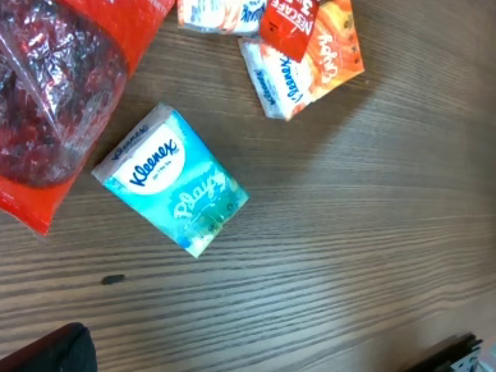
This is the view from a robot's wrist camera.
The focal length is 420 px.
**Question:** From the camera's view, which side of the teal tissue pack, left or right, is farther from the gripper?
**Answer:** Left

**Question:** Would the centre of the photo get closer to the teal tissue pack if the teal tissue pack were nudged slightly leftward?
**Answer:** No

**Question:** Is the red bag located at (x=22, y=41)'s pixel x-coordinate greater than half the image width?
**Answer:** No

